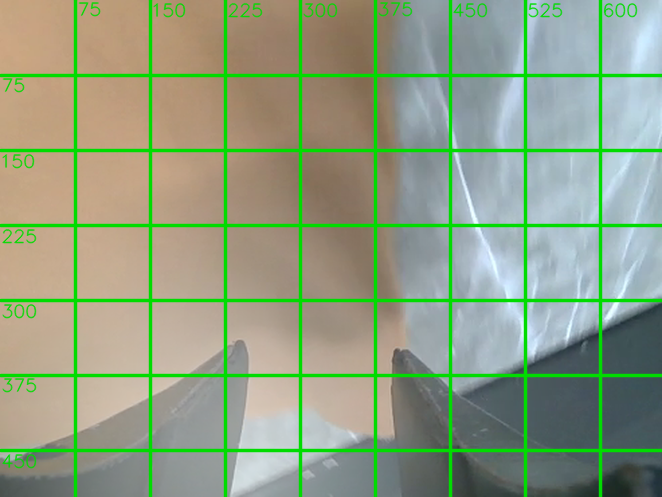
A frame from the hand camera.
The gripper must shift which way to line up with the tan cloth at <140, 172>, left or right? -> Left
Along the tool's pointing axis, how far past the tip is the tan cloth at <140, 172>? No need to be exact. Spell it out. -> Five centimetres
